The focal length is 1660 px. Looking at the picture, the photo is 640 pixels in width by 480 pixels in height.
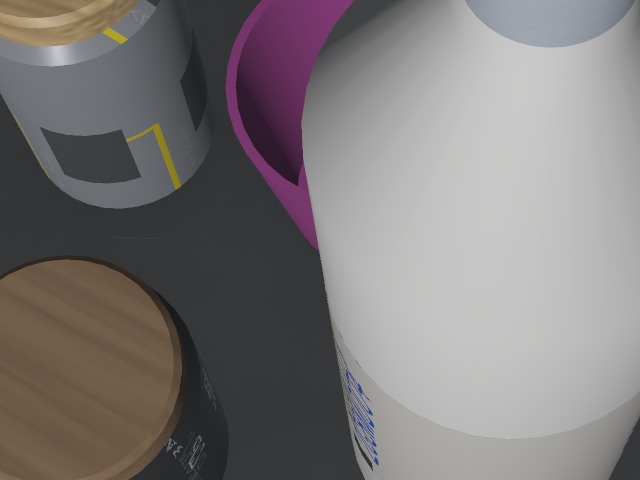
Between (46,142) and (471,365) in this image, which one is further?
(46,142)

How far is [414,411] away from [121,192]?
7.93 inches

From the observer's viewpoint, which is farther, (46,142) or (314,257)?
(314,257)

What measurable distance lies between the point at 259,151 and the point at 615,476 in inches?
6.13

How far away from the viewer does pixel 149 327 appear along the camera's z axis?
0.455 meters

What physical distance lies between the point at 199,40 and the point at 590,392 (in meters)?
0.283

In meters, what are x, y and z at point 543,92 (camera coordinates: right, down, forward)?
(0.036, -0.024, 0.270)

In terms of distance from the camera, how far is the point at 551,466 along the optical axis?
41.3 centimetres

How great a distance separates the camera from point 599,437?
403 millimetres

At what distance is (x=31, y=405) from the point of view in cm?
44.9

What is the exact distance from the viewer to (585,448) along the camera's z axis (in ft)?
1.336

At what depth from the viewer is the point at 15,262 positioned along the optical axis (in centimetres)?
56.9

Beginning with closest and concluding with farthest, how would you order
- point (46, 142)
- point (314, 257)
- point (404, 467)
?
point (404, 467) < point (46, 142) < point (314, 257)

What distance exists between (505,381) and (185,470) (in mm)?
167

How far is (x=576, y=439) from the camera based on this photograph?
0.392m

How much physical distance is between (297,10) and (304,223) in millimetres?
66

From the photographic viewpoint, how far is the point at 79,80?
0.475m

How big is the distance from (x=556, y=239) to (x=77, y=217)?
31.0 centimetres

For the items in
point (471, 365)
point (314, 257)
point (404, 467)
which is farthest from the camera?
point (314, 257)

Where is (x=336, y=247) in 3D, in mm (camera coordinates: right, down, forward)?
(3, 1, 321)

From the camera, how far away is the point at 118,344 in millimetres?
454

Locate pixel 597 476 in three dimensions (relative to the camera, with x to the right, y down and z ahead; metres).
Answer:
(0.078, 0.066, 0.464)
